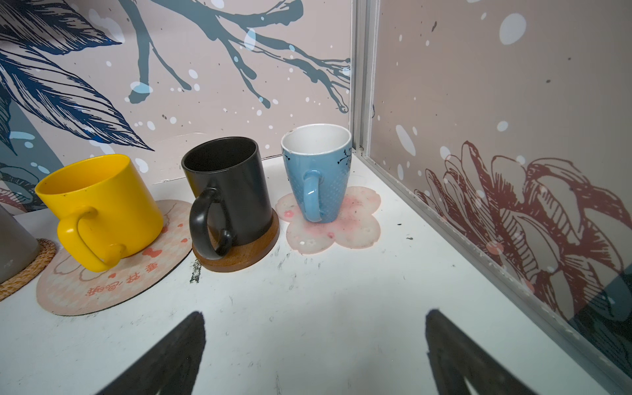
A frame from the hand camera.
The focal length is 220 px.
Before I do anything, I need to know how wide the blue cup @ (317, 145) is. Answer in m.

The blue cup @ (317, 145) is approximately 0.070 meters in width.

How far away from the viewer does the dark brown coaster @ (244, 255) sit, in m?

The depth of the dark brown coaster @ (244, 255) is 0.254 meters.

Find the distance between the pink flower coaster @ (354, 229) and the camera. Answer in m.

From the lens, the pink flower coaster @ (354, 229) is about 0.286 meters away.

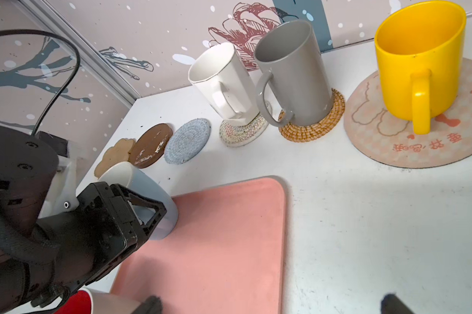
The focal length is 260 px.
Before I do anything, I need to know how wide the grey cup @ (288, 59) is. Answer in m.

The grey cup @ (288, 59) is approximately 0.091 meters in width.

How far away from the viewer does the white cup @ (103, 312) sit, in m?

The depth of the white cup @ (103, 312) is 0.272 meters.

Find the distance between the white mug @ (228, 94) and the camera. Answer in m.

From the lens, the white mug @ (228, 94) is about 0.386 meters away.

